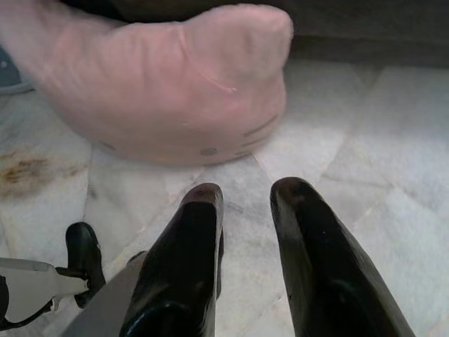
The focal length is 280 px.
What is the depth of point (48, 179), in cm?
69.7
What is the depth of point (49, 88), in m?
0.411
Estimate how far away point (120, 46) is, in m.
0.359
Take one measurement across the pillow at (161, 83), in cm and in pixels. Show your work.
Physical size ≈ 38.1 cm
Endpoints: (32, 80), (284, 86)
Apparent size = √((284 − 32)² + (86 − 80)²) = 252 px
